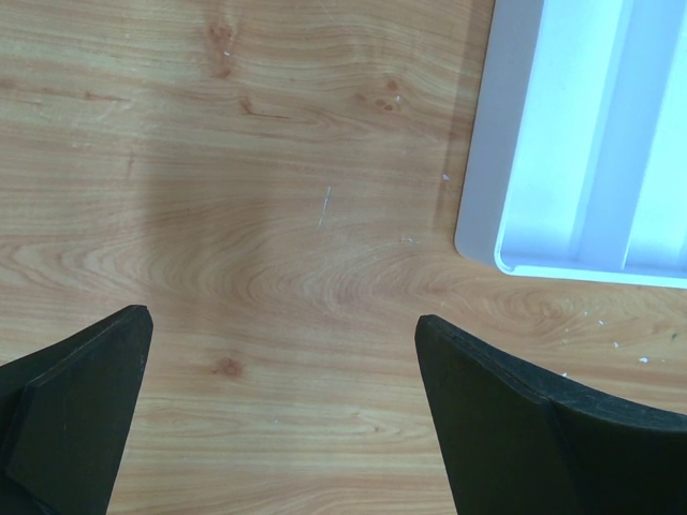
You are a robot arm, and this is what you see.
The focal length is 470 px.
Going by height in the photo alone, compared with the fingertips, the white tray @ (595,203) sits higher.
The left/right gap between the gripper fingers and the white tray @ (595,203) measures 18 centimeters right.
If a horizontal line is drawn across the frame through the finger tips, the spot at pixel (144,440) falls below it.
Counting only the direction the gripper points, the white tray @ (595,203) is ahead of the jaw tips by 12 centimeters.
